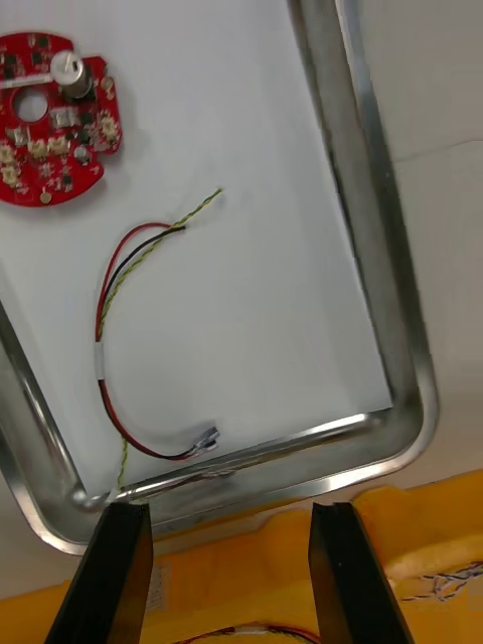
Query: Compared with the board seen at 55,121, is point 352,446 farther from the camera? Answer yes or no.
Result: Yes
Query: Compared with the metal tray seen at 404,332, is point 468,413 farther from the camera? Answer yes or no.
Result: Yes
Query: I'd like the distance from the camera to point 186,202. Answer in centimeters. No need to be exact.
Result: About 23 centimeters
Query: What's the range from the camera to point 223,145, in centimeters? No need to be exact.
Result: About 22 centimeters
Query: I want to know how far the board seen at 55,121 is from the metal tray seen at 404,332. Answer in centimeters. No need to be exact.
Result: About 22 centimeters
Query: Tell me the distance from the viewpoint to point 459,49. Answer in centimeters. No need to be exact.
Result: About 22 centimeters
